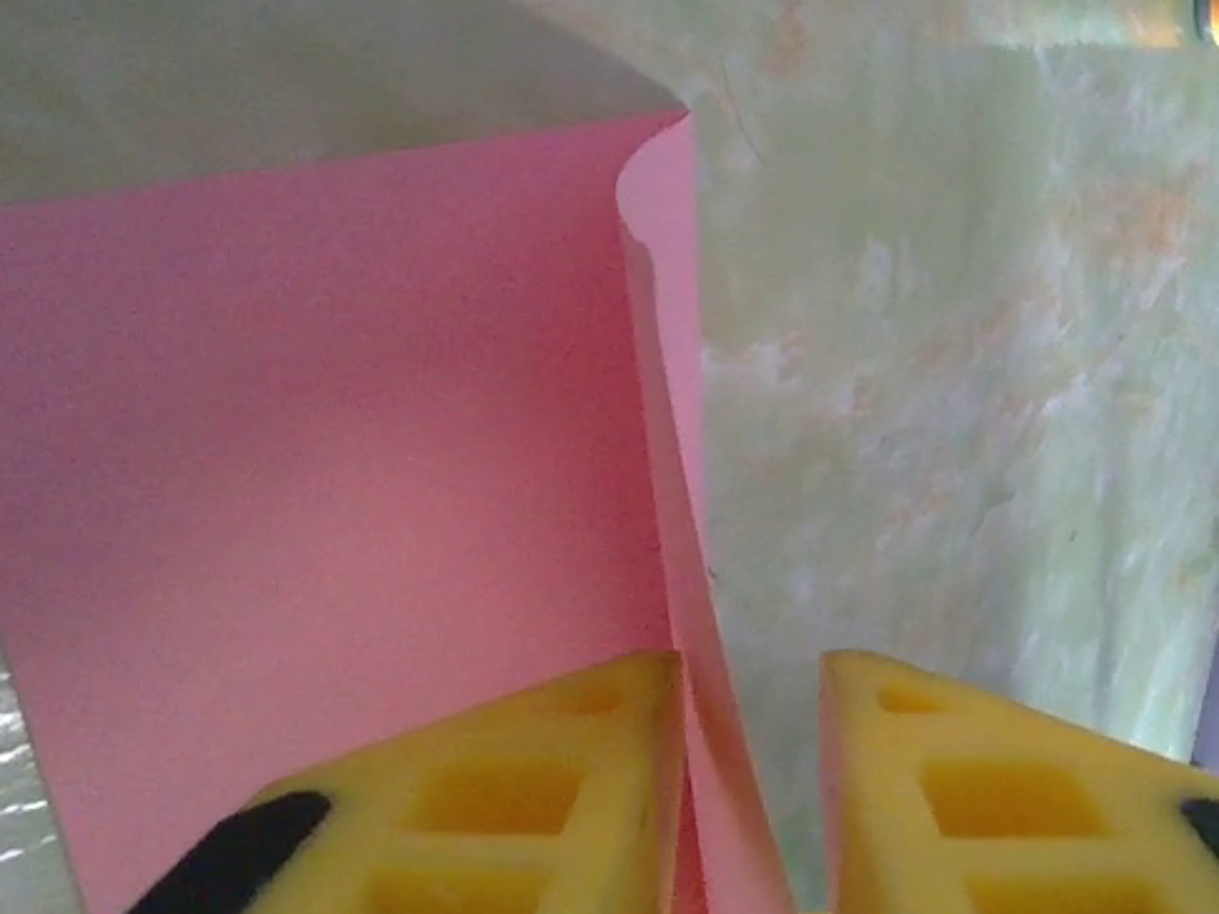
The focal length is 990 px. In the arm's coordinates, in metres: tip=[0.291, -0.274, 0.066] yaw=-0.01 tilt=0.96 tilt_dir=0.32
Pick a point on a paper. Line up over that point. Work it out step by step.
Paper: pixel (316, 434)
Spot straight below the gripper: (440, 507)
Offset right in the picture ≈ -0.015 m
Offset up in the picture ≈ 0.014 m
Picture right, in the arm's axes = (cos(yaw), sin(yaw)) = (cos(-0.01), sin(-0.01)) = (1.000, -0.010)
Picture up, in the arm's axes = (-sin(yaw), cos(yaw)) = (0.010, 1.000)
Move = offset right × picture right + offset up × picture up = -0.015 × (1.000, -0.010) + 0.014 × (0.010, 1.000) = (-0.015, 0.014) m
Target = tip + move = (0.291, -0.274) + (-0.015, 0.014) = (0.276, -0.260) m
Distance to move = √((-0.015)² + 0.014²) = 0.021 m
Lined up already (within 0.02 m)? 0.021 ≥ 0.02, so no
